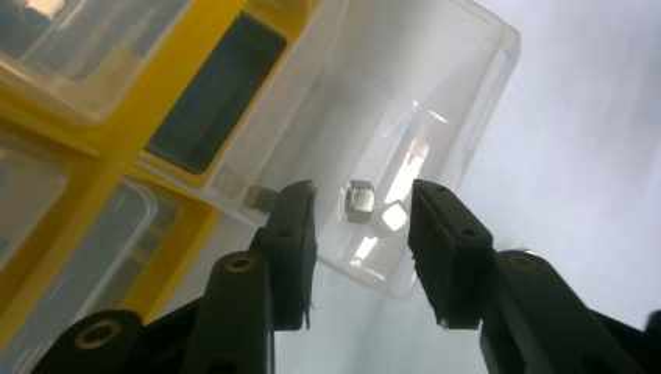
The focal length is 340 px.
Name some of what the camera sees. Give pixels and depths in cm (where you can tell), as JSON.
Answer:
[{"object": "drawer", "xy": [435, 70], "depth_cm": 24.0}, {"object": "nut", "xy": [359, 201]}]

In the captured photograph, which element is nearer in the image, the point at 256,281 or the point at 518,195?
the point at 256,281

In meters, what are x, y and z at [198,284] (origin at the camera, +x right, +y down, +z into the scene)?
(-0.078, 0.058, 0.200)

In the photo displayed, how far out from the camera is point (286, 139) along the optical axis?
8.64 inches

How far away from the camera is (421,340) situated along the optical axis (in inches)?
8.24

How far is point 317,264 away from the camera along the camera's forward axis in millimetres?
210

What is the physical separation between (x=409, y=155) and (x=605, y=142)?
152 millimetres

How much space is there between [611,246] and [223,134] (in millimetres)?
272

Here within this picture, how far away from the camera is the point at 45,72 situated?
7.9cm

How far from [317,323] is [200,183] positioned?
10.7 centimetres

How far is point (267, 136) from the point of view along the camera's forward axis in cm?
21.8

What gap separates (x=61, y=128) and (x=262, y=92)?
12.5cm

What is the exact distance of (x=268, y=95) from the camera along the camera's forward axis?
198 mm

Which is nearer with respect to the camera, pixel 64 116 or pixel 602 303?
pixel 64 116

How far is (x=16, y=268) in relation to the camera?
86 millimetres

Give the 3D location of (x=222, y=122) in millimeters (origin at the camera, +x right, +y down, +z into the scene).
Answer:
(-63, -38, 197)

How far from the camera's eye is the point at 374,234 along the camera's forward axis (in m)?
0.216

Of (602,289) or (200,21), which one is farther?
(602,289)
